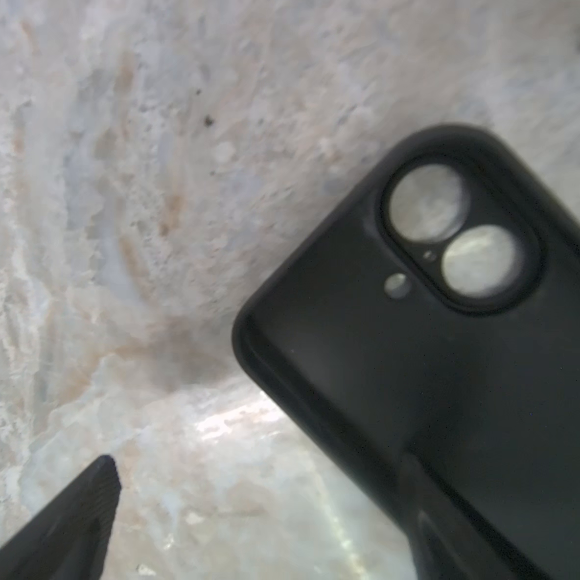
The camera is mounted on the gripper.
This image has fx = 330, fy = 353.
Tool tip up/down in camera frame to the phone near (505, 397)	up
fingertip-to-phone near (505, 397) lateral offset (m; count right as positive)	0.06
